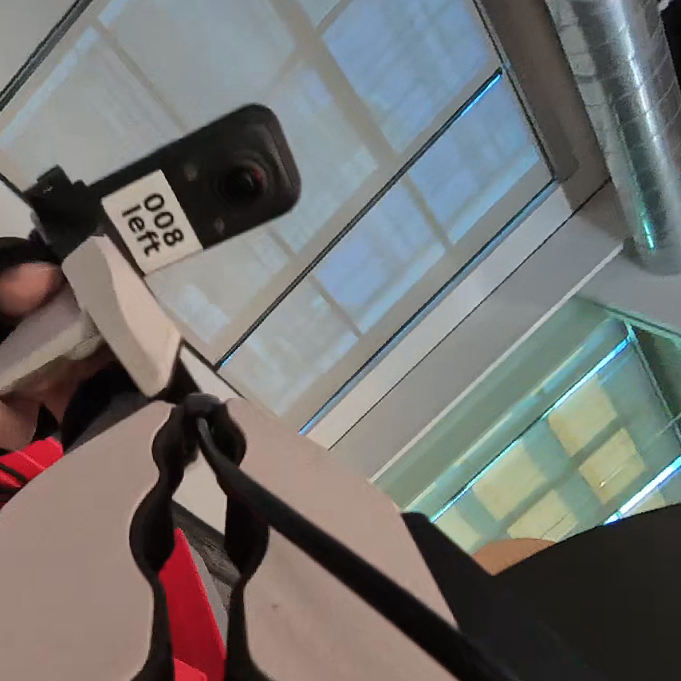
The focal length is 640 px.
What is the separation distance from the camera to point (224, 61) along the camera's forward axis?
2.941m

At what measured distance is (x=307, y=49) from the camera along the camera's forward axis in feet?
10.193

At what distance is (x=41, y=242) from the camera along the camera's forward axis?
0.669 feet

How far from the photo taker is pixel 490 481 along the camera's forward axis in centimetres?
478.3

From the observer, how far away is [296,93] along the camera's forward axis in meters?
3.145

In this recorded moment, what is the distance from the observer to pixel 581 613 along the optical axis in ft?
1.536

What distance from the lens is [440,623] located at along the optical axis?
3.04 inches
